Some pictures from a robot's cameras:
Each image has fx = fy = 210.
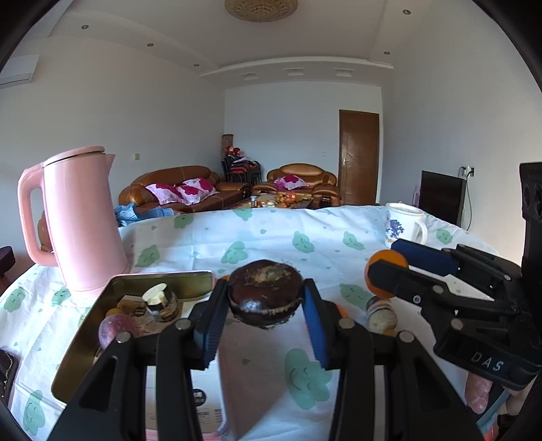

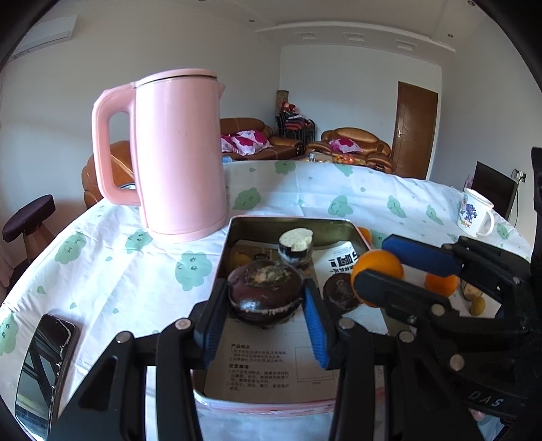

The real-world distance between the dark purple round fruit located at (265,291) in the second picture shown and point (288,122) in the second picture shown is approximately 427.7 cm.
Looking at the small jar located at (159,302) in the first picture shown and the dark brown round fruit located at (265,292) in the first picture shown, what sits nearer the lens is the dark brown round fruit.
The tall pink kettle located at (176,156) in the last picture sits 22.5 cm from the camera.
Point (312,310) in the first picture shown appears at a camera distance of 9.3 cm.
